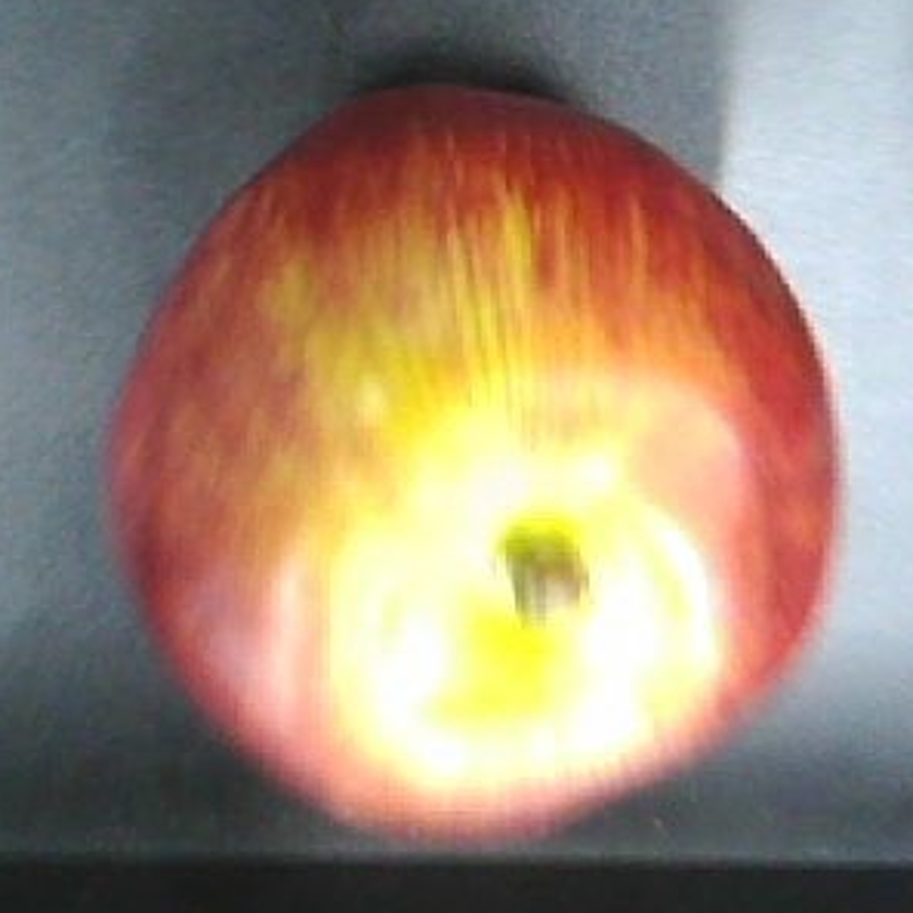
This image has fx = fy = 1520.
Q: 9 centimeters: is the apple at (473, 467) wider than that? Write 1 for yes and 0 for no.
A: 0
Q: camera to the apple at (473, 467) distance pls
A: 12.8 centimeters.
